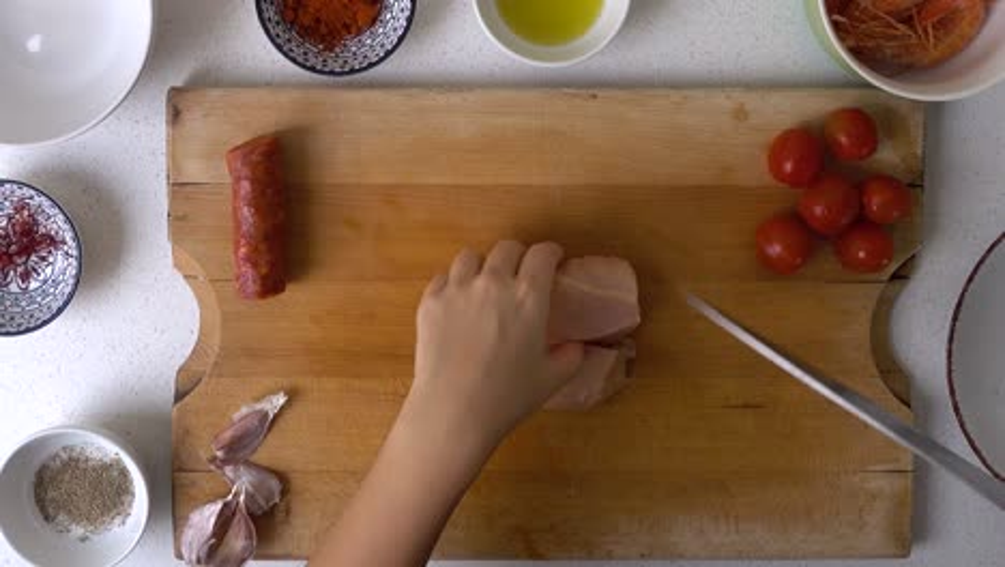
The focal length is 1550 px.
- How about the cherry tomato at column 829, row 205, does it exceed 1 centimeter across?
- yes
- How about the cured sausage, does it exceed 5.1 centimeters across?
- no
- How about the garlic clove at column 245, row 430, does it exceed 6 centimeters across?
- no
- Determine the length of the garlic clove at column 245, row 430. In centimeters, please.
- about 6.0 centimeters
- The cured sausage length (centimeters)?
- about 9.4 centimeters
